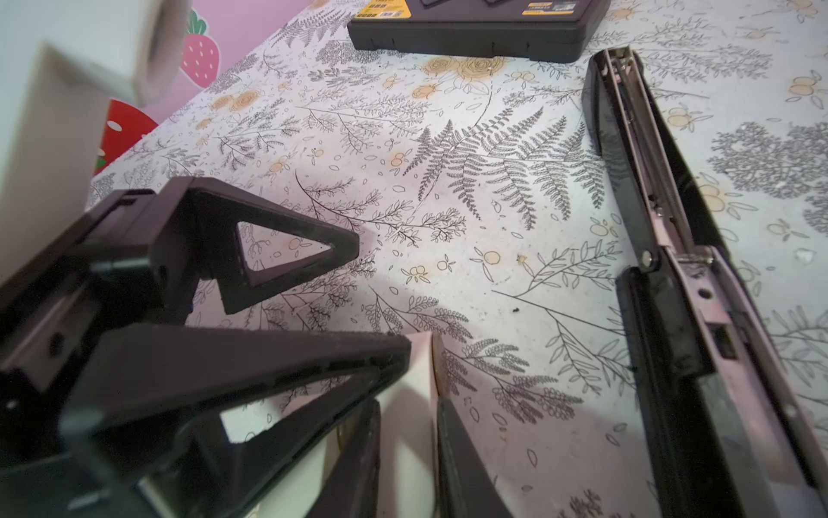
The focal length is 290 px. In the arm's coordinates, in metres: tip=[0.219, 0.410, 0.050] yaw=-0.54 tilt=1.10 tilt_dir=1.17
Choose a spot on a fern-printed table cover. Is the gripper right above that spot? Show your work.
Fern-printed table cover: pixel (447, 179)
Where the gripper would land: (406, 417)
Offset right in the picture ≈ 0.020 m
Offset up in the picture ≈ 0.139 m
Picture right, in the arm's axes = (cos(yaw), sin(yaw)) = (cos(-0.54), sin(-0.54)) = (0.858, -0.514)
Picture up, in the arm's axes = (-sin(yaw), cos(yaw)) = (0.514, 0.858)
Move = offset right * picture right + offset up * picture up = 0.020 * (0.858, -0.514) + 0.139 * (0.514, 0.858) = (0.089, 0.109) m
Goal = tip + move = (0.219, 0.410) + (0.089, 0.109) = (0.308, 0.519) m
Length of the move = sqrt(0.089^2 + 0.109^2) = 0.141 m
Lined up (within 0.02 m)? 0.141 >= 0.02, so no
